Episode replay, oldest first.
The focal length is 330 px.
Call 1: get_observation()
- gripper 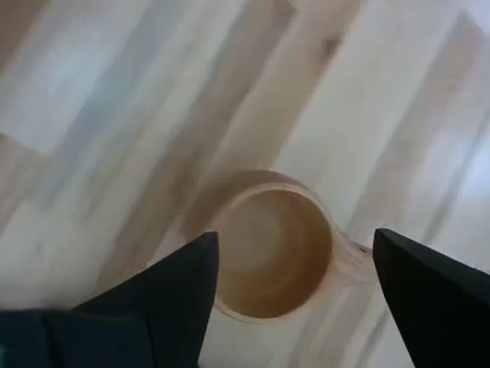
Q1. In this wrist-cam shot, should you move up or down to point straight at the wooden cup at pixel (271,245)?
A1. down

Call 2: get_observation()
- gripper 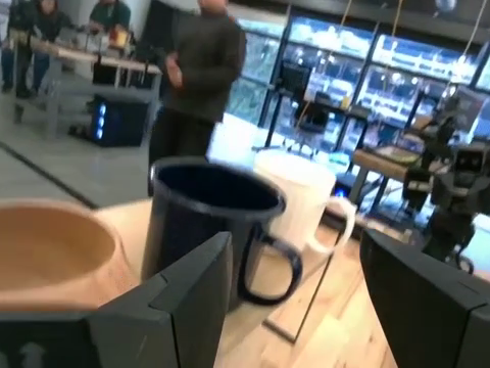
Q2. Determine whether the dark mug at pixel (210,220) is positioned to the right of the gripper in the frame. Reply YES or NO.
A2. NO

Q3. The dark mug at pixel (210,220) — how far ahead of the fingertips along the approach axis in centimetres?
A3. 8.7 centimeters

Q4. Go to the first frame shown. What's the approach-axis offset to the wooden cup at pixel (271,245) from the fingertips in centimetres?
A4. 14.0 centimeters

